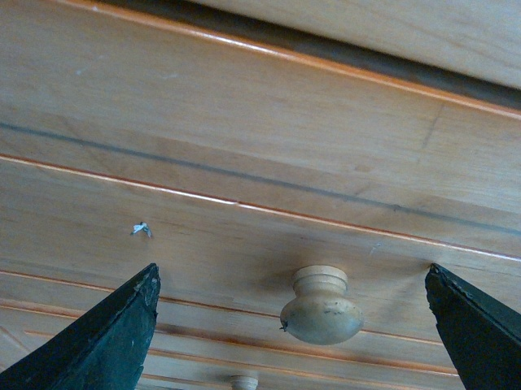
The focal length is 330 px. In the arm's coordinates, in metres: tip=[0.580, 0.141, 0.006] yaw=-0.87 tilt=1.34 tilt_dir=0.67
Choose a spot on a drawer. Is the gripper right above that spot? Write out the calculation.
Drawer: pixel (245, 187)
Going straight down, the gripper lands at: (286, 271)
Offset right in the image ≈ -0.017 m
Offset up in the image ≈ 0.004 m
Image right, in the arm's axes = (cos(yaw), sin(yaw)) = (cos(-0.87), sin(-0.87)) = (0.645, -0.764)
Image up, in the arm's axes = (-sin(yaw), cos(yaw)) = (0.764, 0.645)
Move = offset right · image right + offset up · image up = -0.017 · (0.645, -0.764) + 0.004 · (0.764, 0.645) = (-0.008, 0.016) m
New position = tip + move = (0.580, 0.141) + (-0.008, 0.016) = (0.572, 0.157) m
Length of the move = √((-0.008)² + 0.016²) = 0.018 m
Lined up (within 0.02 m)? 0.018 < 0.02, so yes
